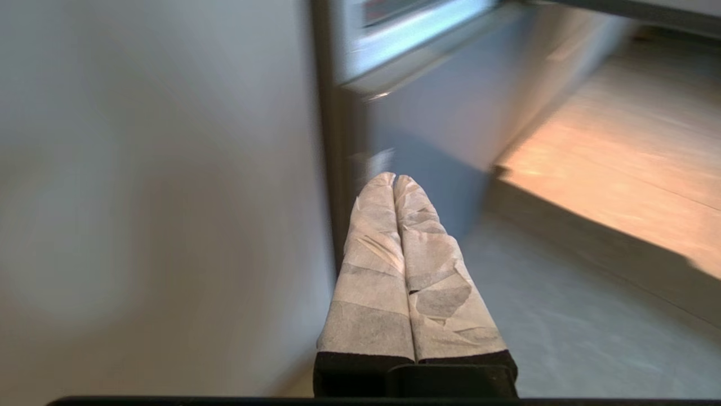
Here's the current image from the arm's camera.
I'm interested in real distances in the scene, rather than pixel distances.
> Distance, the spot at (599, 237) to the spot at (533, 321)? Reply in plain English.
roughly 0.50 m
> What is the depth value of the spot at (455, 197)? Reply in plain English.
Close to 1.06 m.
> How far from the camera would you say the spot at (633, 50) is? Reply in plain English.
I'd say 2.54 m.
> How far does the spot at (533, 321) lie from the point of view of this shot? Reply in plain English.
1.15 m.
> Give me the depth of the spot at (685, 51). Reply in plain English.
The camera is 2.52 m from the spot at (685, 51).
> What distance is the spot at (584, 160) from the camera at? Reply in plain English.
1.71 m from the camera.
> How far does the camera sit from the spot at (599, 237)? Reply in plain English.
1.39 m from the camera.
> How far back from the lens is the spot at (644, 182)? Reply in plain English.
Estimated at 1.61 m.
